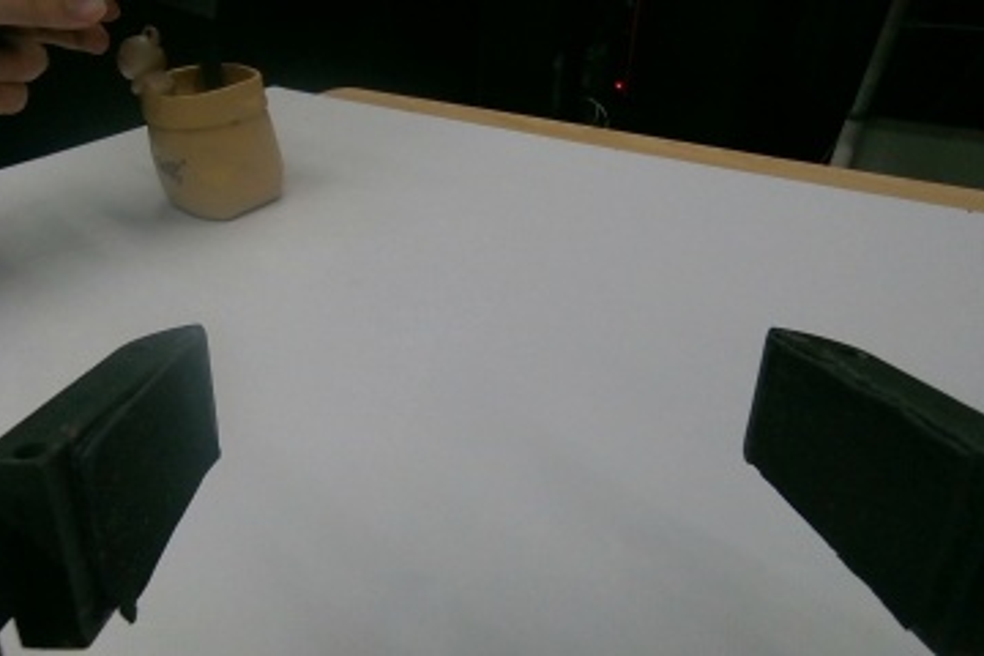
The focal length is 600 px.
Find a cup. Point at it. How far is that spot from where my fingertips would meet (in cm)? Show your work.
Where the fingertips would meet: pixel (474, 373), depth ≈ 11.2 cm
Cup: pixel (214, 146), depth ≈ 34.3 cm
Ahead = object depth - fingertip depth = 34.3 - 11.2 = 23.1 cm
Right of the fingertips ≈ -13.2 cm
Down from the fingertips ≈ -11.5 cm
Distance = √(ahead² + right² + down²) = √(23.1² + (-13.2)² + (-11.5)²) = 29.0 cm
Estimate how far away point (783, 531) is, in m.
0.167
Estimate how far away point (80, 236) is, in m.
0.363
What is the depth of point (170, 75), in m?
0.367
